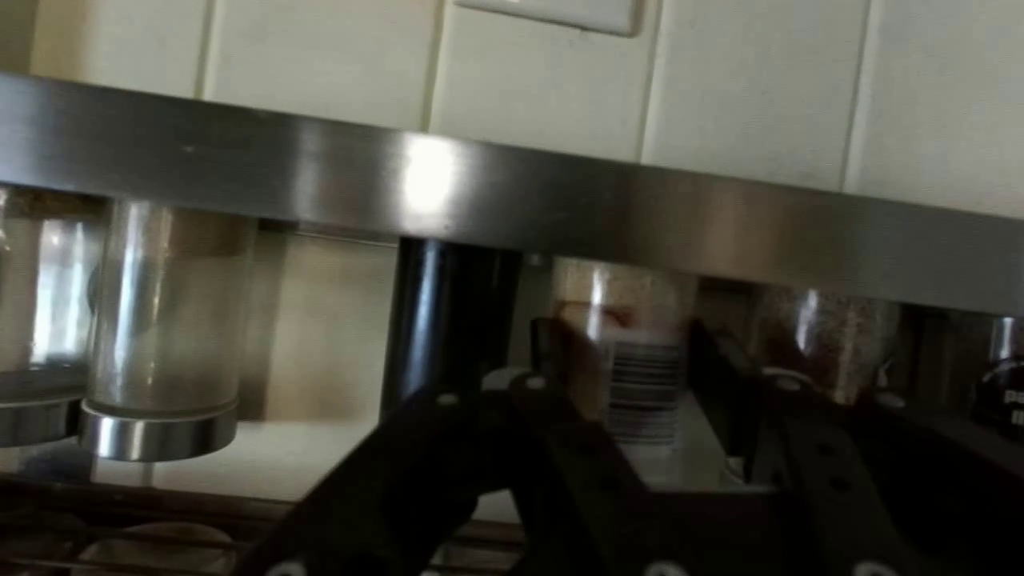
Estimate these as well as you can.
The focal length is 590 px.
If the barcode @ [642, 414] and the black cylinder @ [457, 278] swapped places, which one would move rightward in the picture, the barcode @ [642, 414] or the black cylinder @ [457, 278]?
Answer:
the black cylinder
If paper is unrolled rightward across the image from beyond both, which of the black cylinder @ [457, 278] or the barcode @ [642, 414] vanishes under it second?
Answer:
the barcode
